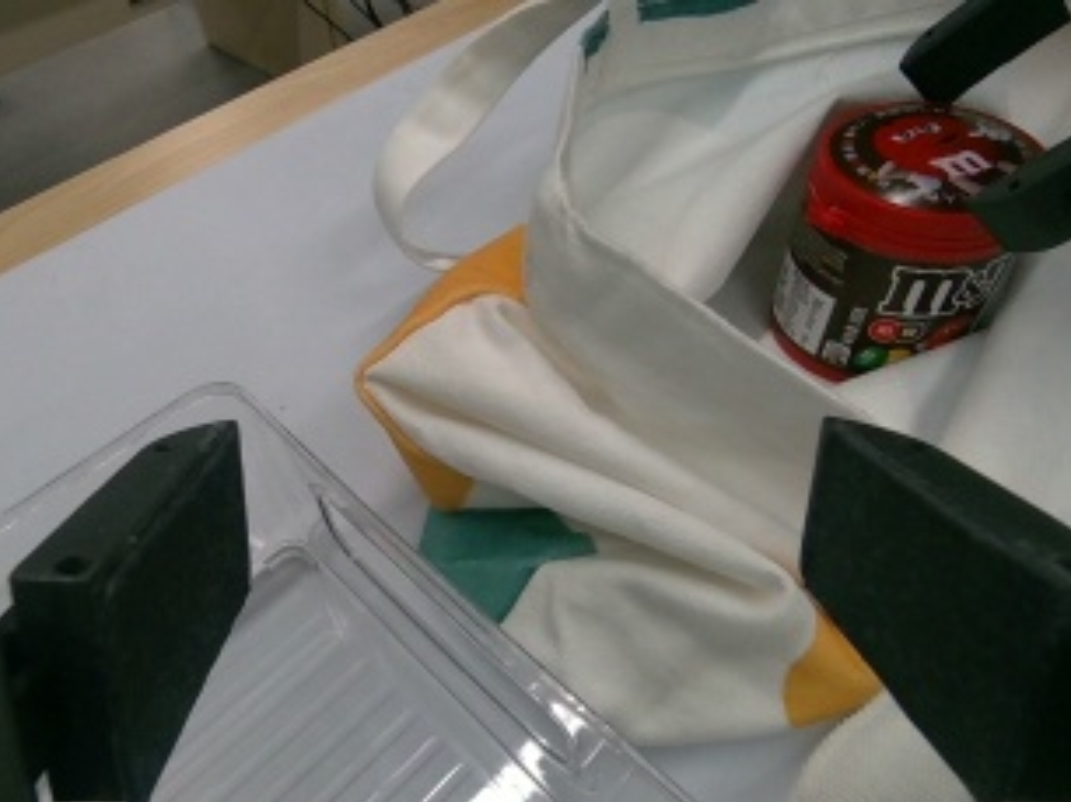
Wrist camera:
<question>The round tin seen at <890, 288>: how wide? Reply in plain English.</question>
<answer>Somewhere near 0.066m.</answer>
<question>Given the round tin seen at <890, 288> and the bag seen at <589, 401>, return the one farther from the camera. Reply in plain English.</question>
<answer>The round tin is the more distant one.</answer>
